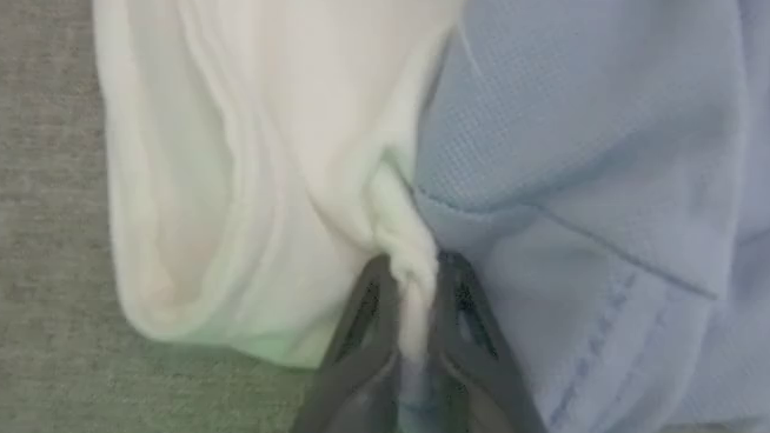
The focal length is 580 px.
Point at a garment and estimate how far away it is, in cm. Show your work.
Location: (276, 10)
Opposite edges: (104, 97), (423, 97)
Size in pixels = 423 - 104 = 319 px
Actual size ≈ 5.7 cm
Depth = focal length * actual size / size in pixels = 580 * 5.7 / 319 = 10.4 cm
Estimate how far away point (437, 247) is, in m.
0.100
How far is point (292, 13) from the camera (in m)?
0.105
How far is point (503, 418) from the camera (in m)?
0.070
